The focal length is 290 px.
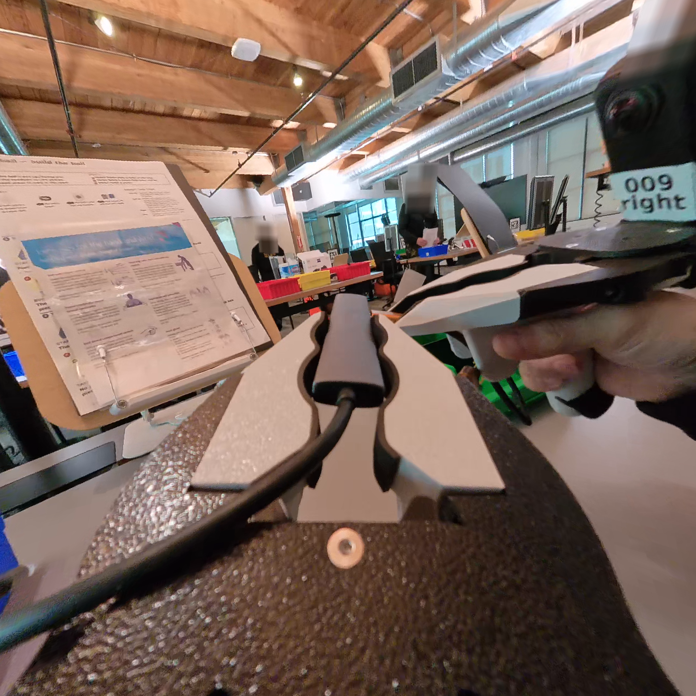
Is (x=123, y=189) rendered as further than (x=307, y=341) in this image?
Yes

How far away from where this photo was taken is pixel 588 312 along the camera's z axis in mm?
149

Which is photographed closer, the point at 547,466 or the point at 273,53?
the point at 547,466

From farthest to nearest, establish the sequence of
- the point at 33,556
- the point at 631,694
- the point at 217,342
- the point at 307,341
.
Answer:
the point at 217,342, the point at 33,556, the point at 307,341, the point at 631,694

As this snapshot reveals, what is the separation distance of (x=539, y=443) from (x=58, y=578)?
50.8cm

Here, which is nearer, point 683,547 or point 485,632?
point 485,632

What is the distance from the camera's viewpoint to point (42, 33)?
278.9 cm

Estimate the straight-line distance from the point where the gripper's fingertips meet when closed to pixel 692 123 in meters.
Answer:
0.173

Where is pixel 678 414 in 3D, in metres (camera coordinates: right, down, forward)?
(0.185, 0.037, 0.164)

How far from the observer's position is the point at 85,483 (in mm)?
417

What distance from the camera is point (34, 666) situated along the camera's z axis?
42 millimetres

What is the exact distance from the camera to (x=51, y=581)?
277 mm

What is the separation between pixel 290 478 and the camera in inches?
2.61

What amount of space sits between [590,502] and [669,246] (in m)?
0.227

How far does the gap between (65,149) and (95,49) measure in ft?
7.603

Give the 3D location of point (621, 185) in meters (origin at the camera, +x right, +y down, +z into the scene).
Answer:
(0.157, -0.093, 0.167)

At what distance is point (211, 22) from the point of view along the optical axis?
2.659 meters

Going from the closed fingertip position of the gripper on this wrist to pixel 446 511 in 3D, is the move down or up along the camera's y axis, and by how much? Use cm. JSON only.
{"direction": "down", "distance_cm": 5.0}

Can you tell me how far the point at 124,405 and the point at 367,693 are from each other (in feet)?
1.534

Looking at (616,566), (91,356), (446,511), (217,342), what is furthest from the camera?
(217,342)

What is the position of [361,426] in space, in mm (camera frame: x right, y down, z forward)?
(20, 115, 428)

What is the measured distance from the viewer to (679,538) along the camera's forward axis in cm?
21.4

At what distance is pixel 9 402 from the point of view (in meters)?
0.641

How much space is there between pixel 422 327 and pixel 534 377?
9.5 centimetres

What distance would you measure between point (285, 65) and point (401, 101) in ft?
5.524

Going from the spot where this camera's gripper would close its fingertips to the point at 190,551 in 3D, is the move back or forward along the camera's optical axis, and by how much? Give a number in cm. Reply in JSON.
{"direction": "back", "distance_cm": 10.3}

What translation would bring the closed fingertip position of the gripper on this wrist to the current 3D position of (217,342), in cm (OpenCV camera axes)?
(-22.1, 0.5, 34.4)
